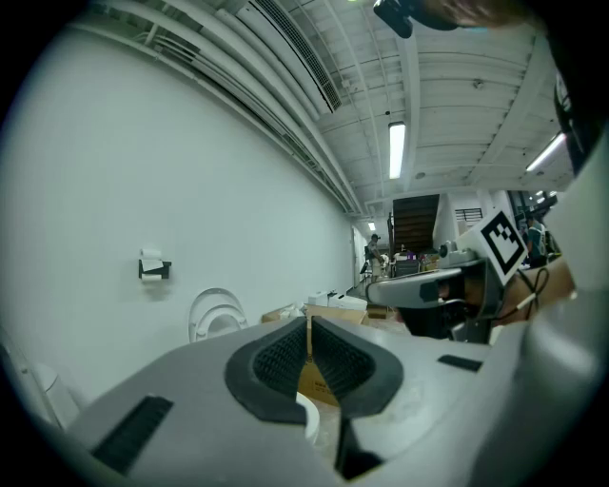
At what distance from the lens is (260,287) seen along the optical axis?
1.199 m

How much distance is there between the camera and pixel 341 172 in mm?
2090

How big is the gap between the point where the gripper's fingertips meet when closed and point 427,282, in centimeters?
10.2

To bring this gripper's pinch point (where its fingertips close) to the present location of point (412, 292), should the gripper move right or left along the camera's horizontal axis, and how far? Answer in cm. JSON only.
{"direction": "right", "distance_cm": 8.8}

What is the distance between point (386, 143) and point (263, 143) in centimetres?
180.2

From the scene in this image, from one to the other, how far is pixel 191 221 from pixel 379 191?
3.639 meters

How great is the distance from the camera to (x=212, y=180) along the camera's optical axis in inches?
34.69

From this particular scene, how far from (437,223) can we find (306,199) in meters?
3.907

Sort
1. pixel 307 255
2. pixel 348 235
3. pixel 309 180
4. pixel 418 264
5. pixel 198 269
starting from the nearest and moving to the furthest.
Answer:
pixel 198 269 < pixel 307 255 < pixel 309 180 < pixel 418 264 < pixel 348 235

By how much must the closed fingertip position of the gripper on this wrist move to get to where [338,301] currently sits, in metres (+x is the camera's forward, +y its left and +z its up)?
(2.142, -0.531, -0.928)

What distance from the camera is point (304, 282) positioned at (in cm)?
184.5

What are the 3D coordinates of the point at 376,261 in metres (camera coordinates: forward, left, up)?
(3.190, -1.674, -0.429)

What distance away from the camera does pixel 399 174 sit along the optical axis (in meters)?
1.986

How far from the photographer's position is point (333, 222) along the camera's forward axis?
308.3 centimetres

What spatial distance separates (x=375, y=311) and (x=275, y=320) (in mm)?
2248

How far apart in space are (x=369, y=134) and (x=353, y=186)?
1495mm

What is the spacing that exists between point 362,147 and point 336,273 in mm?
2397

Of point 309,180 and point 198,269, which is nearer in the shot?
point 198,269

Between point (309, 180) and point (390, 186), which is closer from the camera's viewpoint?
point (309, 180)

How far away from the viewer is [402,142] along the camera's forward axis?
1.334 m

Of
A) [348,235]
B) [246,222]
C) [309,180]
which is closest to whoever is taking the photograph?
[246,222]

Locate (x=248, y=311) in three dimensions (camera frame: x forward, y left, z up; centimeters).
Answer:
(105.7, 46.3, -55.8)

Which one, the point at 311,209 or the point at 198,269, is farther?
the point at 311,209

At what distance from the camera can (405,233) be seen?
389.0 centimetres

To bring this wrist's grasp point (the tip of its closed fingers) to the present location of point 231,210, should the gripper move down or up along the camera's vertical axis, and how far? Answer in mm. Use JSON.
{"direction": "up", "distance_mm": 304}

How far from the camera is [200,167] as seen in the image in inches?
31.22

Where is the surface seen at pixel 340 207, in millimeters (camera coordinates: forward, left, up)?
(3689, -913, 940)
